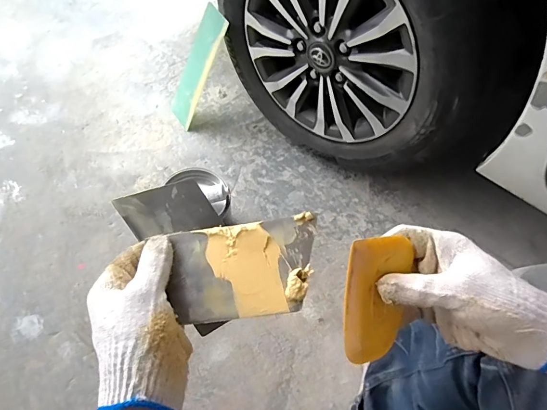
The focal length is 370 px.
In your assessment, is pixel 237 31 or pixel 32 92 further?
pixel 32 92

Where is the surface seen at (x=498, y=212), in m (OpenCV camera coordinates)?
(0.545, 0.019, 0.968)

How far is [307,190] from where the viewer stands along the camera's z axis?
0.975 m

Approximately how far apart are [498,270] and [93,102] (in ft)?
3.582

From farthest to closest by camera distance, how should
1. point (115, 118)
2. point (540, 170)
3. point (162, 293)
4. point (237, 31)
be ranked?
1. point (115, 118)
2. point (237, 31)
3. point (540, 170)
4. point (162, 293)

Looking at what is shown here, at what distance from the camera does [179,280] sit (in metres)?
0.301

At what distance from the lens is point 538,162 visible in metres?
0.610

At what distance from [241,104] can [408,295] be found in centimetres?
89.0

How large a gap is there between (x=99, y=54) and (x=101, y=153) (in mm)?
384

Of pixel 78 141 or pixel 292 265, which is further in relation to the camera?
pixel 78 141

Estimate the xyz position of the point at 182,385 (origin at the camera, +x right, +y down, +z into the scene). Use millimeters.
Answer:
(-66, 129, 263)

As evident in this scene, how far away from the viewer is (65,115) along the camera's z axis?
1032 millimetres

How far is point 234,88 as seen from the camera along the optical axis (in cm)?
111.2

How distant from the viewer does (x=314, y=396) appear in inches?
29.49

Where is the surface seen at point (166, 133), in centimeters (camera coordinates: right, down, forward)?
(-30.2, -20.2, 103.0)

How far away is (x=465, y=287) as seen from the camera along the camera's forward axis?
0.285 metres

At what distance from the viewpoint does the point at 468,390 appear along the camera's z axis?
46.2cm

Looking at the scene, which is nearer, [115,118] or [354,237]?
[354,237]

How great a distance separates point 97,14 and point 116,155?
1.893 ft

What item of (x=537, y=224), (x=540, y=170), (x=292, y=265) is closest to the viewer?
(x=292, y=265)

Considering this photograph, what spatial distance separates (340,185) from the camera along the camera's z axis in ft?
3.228

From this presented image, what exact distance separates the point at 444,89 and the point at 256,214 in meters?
0.486

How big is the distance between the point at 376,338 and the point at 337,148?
63.9 centimetres
